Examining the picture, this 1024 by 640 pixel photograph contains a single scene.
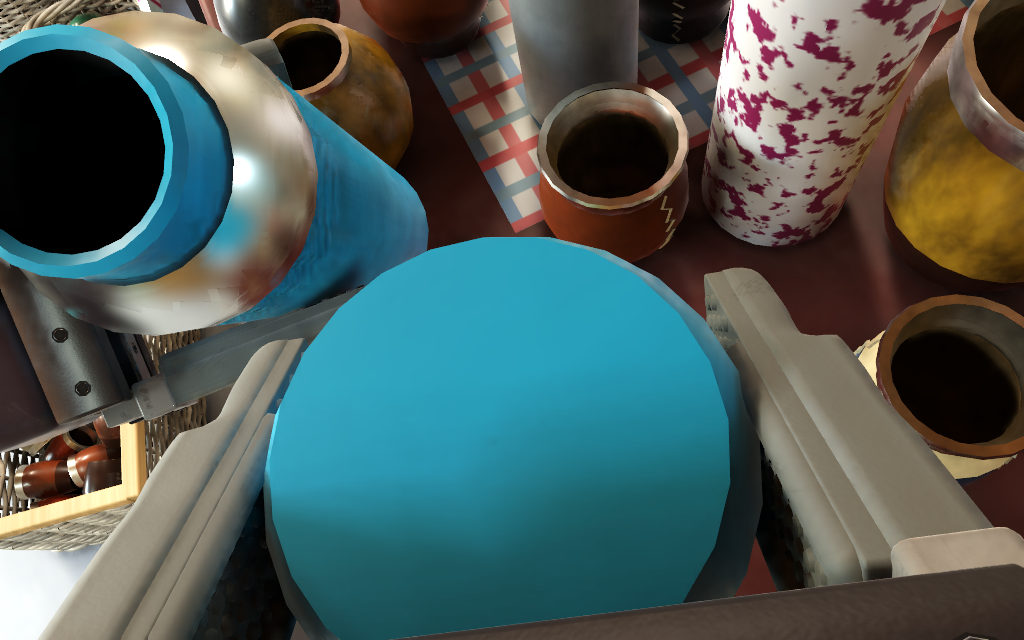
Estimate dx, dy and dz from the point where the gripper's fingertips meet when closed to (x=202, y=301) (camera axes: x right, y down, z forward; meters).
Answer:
(-0.076, -0.014, 0.034)

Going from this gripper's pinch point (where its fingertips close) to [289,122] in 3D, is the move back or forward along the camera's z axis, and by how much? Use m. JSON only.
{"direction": "forward", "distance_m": 0.035}

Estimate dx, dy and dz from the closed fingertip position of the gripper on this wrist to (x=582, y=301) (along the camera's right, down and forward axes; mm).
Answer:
(10, -12, -42)

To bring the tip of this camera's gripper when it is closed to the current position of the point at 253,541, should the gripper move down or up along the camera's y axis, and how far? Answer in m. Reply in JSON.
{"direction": "down", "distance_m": 0.024}

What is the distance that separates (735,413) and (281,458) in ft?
0.210

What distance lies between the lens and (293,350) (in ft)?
0.477

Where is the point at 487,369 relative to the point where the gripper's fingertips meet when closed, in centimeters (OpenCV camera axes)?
(-0.4, -0.2, -4.4)

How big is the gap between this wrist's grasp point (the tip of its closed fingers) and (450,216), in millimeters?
442

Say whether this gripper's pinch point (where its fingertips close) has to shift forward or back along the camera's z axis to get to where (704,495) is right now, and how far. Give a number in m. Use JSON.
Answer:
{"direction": "back", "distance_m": 0.055}

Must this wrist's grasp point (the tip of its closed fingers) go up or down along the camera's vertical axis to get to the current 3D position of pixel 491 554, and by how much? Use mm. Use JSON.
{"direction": "down", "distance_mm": 21}

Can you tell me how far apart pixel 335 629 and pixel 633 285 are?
0.062 m

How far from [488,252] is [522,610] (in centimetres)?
5.1

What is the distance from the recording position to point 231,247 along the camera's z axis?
0.182 metres

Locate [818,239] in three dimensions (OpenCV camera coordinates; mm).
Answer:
(216, -57, 535)

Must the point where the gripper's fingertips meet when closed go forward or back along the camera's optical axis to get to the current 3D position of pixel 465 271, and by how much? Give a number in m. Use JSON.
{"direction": "back", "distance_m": 0.038}

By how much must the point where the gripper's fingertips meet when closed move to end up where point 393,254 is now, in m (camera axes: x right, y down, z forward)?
(-0.051, -0.037, 0.172)

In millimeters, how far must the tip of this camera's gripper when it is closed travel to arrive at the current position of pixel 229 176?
83

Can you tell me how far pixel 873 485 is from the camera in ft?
0.279

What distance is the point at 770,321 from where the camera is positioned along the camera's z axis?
123 mm

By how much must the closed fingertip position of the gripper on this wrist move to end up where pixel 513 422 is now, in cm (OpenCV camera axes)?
(0.0, 0.5, -4.8)
